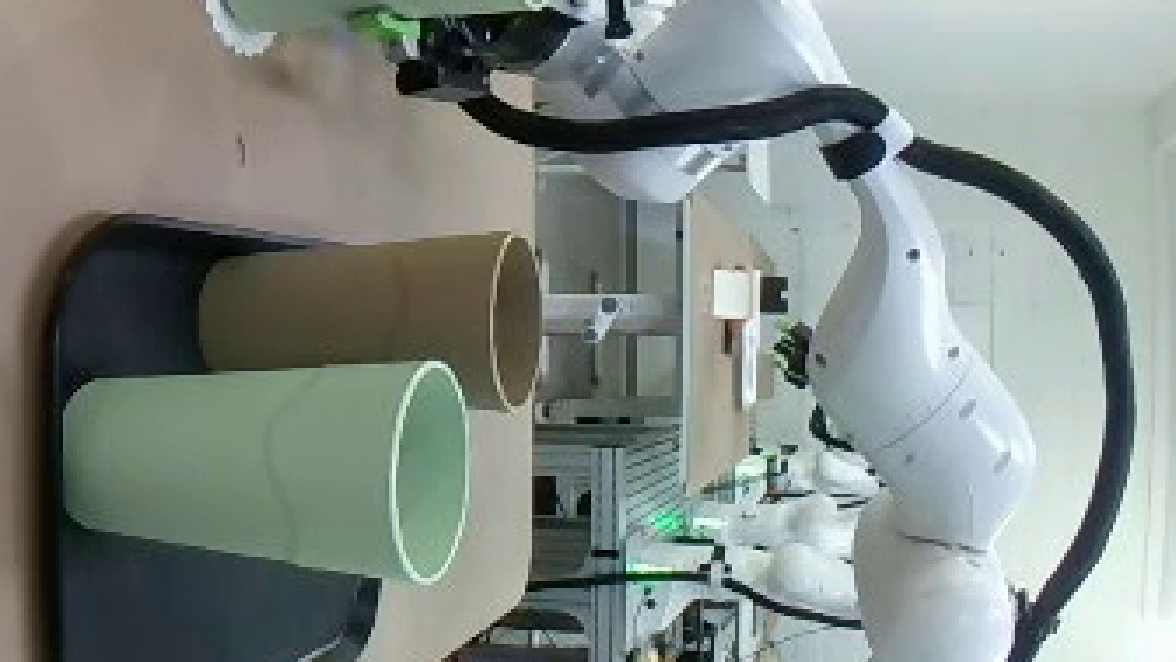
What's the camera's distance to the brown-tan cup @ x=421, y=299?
It's about 0.564 metres away.

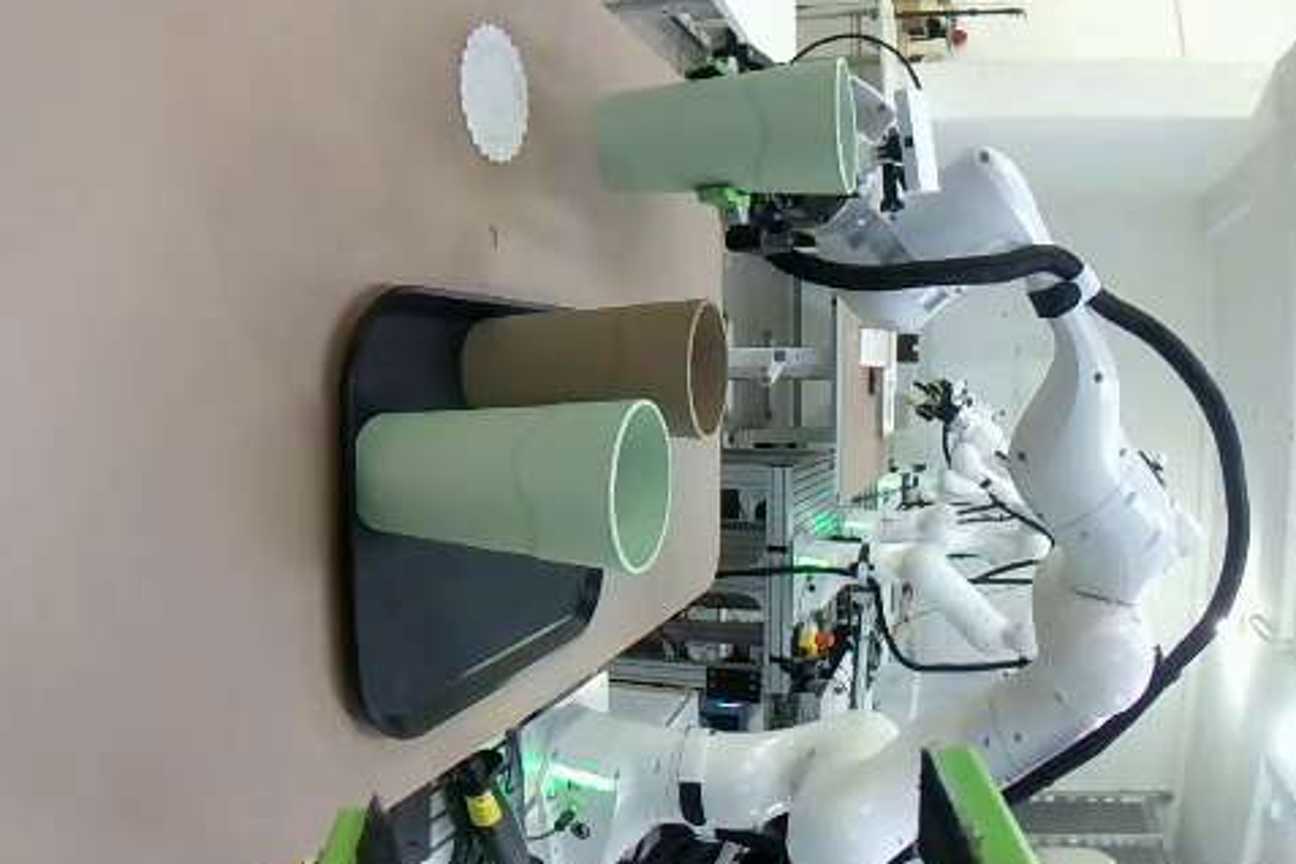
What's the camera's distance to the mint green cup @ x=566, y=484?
It's about 0.435 metres away.

